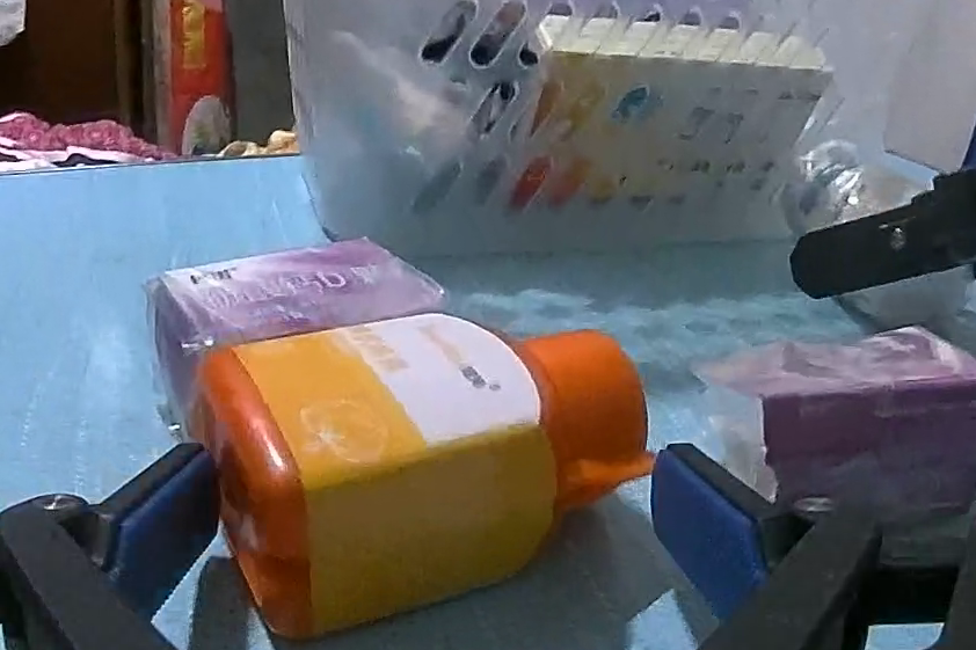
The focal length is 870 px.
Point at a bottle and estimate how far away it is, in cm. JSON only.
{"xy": [405, 461], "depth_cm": 12.5}
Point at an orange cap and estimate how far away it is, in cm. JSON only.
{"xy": [584, 372], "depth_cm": 15.0}
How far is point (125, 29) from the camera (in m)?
2.27
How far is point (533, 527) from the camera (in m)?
0.14
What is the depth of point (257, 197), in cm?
35.2
